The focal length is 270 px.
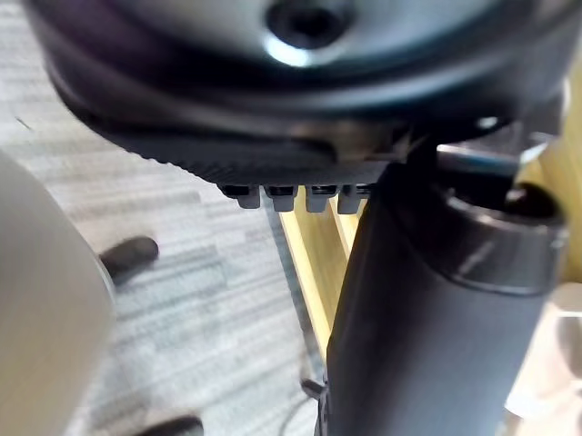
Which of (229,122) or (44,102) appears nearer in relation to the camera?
(229,122)

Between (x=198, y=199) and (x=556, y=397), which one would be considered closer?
(x=556, y=397)

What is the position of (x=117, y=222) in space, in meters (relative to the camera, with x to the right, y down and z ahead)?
(-0.345, -0.018, 0.510)

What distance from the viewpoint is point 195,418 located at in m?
0.53

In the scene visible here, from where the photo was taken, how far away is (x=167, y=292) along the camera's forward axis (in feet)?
1.75

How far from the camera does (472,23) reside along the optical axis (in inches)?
1.43

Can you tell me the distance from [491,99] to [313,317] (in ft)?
1.86

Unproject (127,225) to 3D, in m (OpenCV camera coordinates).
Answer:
(-0.331, -0.012, 0.517)

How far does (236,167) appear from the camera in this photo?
2.55 inches

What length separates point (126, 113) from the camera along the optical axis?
0.05 metres

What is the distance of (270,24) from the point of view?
0.04 meters

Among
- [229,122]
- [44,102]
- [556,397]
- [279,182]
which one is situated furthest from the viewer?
[44,102]

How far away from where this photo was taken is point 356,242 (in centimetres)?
6.5

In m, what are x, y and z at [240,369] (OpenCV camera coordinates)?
(-0.131, 0.294, 0.580)

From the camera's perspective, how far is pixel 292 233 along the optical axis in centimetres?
57.1

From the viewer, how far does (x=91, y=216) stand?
0.49 m

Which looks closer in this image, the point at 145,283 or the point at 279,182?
the point at 279,182

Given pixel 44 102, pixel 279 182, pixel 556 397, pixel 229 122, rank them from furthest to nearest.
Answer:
pixel 44 102 → pixel 556 397 → pixel 279 182 → pixel 229 122

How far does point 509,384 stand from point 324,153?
2.42 inches

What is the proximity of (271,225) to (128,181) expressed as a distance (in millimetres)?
302

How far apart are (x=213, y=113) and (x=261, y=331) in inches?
24.31

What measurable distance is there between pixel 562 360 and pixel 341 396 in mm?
323

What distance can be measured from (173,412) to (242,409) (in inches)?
5.33
